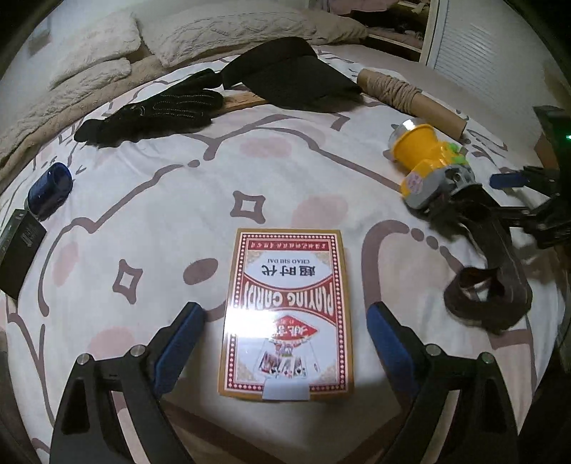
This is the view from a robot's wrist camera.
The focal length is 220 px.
What's the depth to point (346, 272)? No need to be exact. Reply in plain English.
Answer:
The picture puts point (346, 272) at a depth of 5 inches.
Which is further into the scene, the yellow headlamp at (427, 160) or point (310, 107)? Reply in plain English.
Answer:
Out of the yellow headlamp at (427, 160) and point (310, 107), the one further from the camera is point (310, 107).
Estimate the camera's range to point (271, 268). No need to be exact. Reply in plain English.
Answer:
Seen from the camera, point (271, 268) lies at a depth of 5 inches.
Tell me if point (399, 357) is beyond 1 inch from the camera. True or false?
Answer:
true
Can you tell me which is farther away, point (106, 296) or point (144, 207)? Reply in plain English.
Answer:
Between point (106, 296) and point (144, 207), the greater distance from the camera belongs to point (144, 207).
